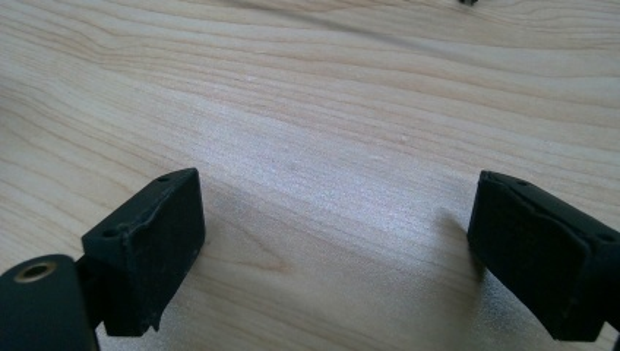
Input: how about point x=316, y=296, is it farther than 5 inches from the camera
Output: Nope
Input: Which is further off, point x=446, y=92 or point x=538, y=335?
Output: point x=446, y=92
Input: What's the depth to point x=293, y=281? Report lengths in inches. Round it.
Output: 4
